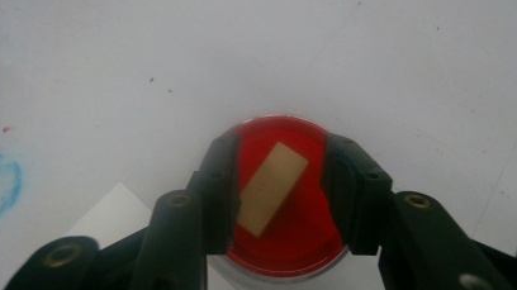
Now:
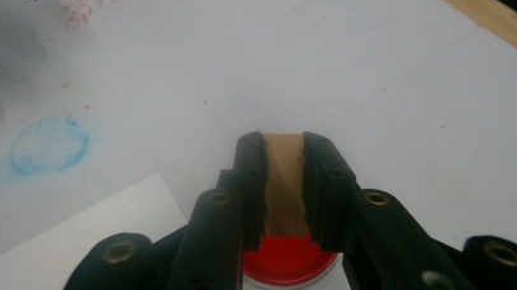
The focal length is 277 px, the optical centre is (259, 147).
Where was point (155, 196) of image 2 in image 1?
[123, 211]
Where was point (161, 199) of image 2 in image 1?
[132, 212]
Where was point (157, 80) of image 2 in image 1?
[83, 71]
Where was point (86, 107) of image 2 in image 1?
[5, 129]
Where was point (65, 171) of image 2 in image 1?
[3, 216]
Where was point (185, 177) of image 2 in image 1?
[153, 178]
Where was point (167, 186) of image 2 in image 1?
[135, 195]
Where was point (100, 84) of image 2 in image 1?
[13, 96]
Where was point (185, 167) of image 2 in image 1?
[149, 166]
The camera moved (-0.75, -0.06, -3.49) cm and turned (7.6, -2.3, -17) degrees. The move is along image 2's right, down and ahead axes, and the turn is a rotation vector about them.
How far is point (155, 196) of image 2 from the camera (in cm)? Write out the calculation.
In image 1: (123, 211)
Lens distortion: small
With the camera's turn undone = (123, 211) rotated by (-7.6, 2.3, 17) degrees = (114, 207)
Shift in x = 114 − 155 = -41 px
Pixels from centre = 114 − 259 = -145 px
Depth = (focal length × move right − pixels from centre × move ahead) / shift = (277 × (-0.75) − (-145) × (-3.49)) / (-41) = (-207.75 − 506.05) / (-41) = -713.8 / (-41) = 17.4 cm
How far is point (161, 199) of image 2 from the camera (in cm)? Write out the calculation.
In image 1: (132, 212)
Lens distortion: small
With the camera's turn undone = (132, 212) rotated by (-7.6, 2.3, 17) degrees = (122, 210)
Shift in x = 122 − 161 = -39 px
Pixels from centre = 122 − 259 = -137 px
Depth = (focal length × move right − pixels from centre × move ahead) / shift = (277 × (-0.75) − (-137) × (-3.49)) / (-39) = (-207.75 − 478.13) / (-39) = -685.88 / (-39) = 17.6 cm
